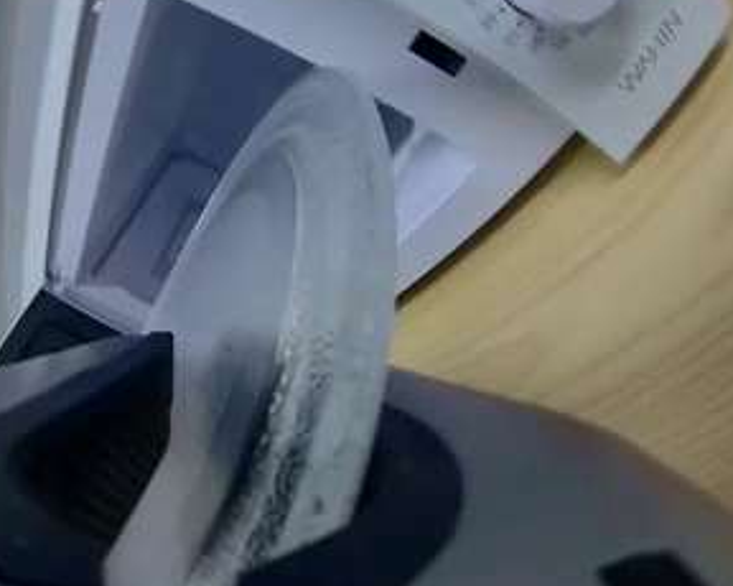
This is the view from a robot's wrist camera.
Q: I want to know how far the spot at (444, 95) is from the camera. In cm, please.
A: 15.9 cm
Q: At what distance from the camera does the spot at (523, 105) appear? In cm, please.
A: 16.5 cm
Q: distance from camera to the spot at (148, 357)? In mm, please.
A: 90 mm
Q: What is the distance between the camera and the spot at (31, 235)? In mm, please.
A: 890 mm
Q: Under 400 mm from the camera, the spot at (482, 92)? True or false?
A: true
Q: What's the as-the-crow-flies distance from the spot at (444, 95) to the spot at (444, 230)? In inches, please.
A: 3.1 in
